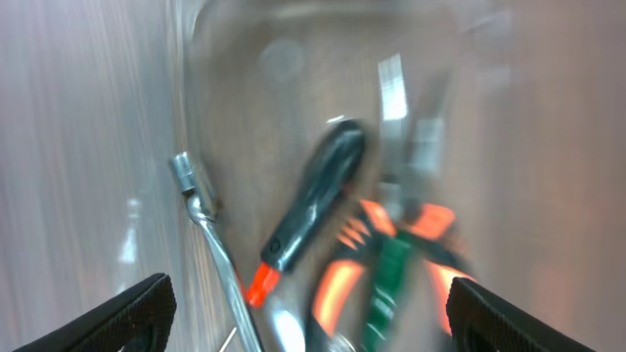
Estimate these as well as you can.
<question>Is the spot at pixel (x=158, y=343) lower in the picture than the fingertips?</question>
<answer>yes</answer>
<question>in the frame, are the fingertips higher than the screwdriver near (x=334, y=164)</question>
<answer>no</answer>
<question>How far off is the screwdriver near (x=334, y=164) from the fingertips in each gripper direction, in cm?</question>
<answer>1.2cm right, 0.7cm up and 8.1cm forward</answer>
